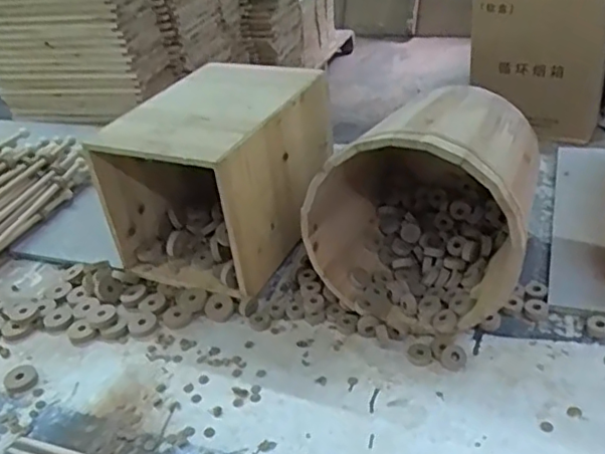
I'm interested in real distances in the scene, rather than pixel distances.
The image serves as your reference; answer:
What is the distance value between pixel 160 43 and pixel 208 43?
0.21 meters

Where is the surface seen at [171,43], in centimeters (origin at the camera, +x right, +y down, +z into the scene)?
(-29.4, -41.1, 134.9)

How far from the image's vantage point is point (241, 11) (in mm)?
1676

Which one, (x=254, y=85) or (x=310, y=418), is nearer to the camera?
(x=310, y=418)

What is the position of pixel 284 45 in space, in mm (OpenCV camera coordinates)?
(-52, -539, 1787)

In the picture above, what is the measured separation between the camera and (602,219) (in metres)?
0.76

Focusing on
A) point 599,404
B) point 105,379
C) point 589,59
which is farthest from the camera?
point 589,59

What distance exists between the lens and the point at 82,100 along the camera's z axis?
143.9 cm

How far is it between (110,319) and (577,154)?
71.0 cm

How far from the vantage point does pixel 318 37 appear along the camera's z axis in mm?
2570

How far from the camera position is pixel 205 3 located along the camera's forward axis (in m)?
1.46

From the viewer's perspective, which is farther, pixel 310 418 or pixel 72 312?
pixel 72 312

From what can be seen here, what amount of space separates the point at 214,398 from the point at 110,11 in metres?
0.84

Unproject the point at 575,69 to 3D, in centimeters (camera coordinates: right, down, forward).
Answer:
(88.6, -51.1, 195.1)

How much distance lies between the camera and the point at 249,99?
730 millimetres

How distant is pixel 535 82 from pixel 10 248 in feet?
5.79

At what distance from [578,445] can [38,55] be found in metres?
1.24

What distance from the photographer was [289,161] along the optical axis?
2.502 ft

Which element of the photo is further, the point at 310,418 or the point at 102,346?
the point at 102,346

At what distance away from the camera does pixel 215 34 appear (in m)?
1.52

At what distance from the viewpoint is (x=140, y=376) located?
66.6 cm

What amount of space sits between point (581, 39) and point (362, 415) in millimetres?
1743

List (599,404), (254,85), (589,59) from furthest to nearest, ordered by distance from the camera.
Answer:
1. (589,59)
2. (254,85)
3. (599,404)
